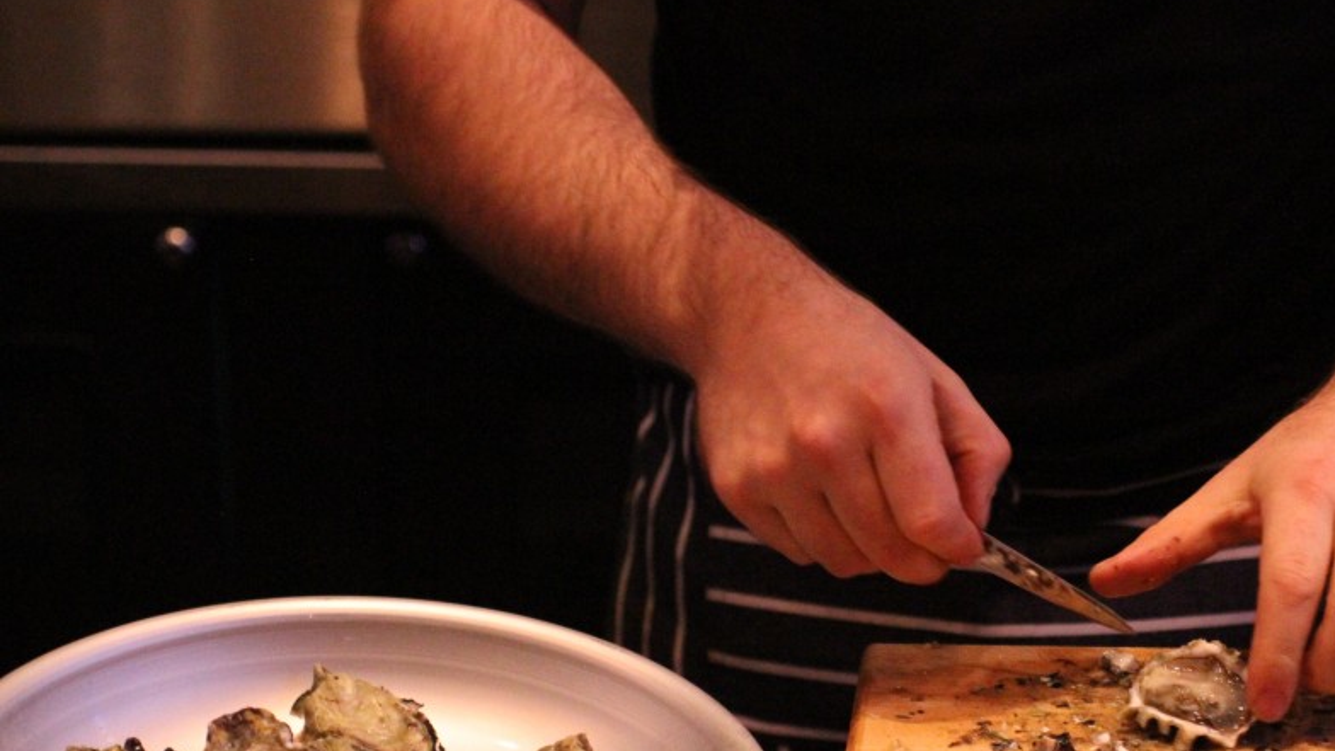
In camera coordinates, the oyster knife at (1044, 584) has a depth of 103 cm.
